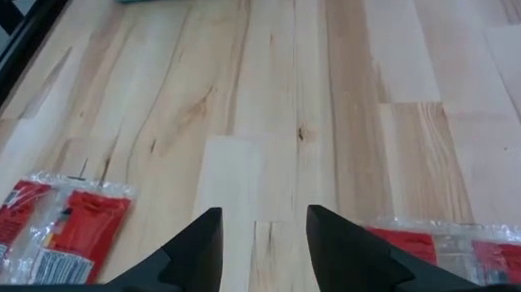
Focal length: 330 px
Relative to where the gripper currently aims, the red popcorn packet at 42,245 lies 5.4 inches left and 2.7 inches down.
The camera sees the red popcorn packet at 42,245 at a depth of 8.5 inches.
